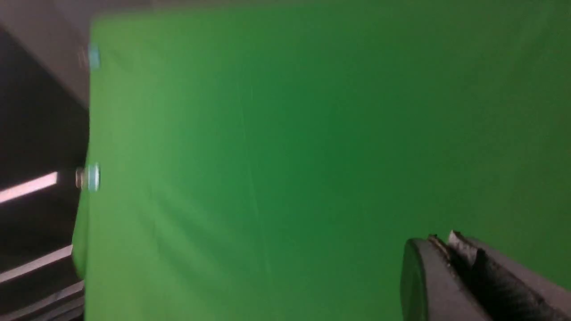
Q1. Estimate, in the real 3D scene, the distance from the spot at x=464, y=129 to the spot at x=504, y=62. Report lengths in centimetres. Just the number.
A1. 12.4

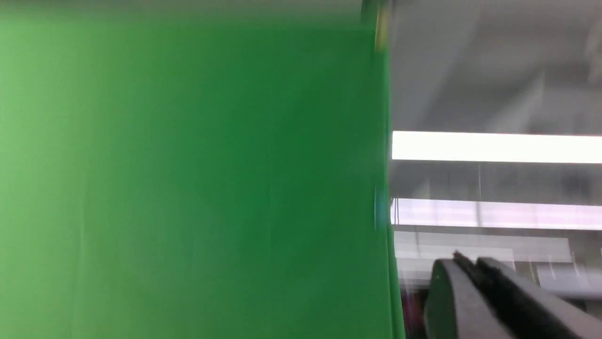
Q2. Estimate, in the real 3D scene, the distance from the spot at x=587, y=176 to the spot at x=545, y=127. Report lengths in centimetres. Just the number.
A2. 12.7

